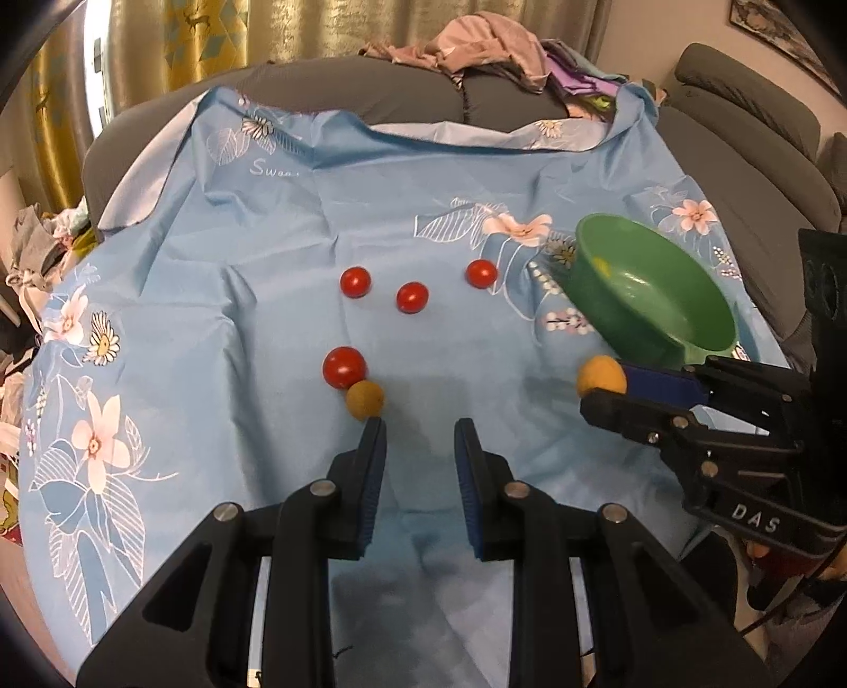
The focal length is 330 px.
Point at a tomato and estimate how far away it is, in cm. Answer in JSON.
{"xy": [345, 366], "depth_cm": 21.4}
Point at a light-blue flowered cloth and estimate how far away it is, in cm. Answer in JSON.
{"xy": [178, 392], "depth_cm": 19.8}
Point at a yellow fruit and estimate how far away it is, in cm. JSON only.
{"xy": [601, 371], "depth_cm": 13.3}
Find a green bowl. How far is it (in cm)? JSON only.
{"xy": [642, 292], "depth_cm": 33.3}
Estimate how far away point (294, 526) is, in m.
0.062
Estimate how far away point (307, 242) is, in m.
0.284
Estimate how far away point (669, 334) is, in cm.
19.1
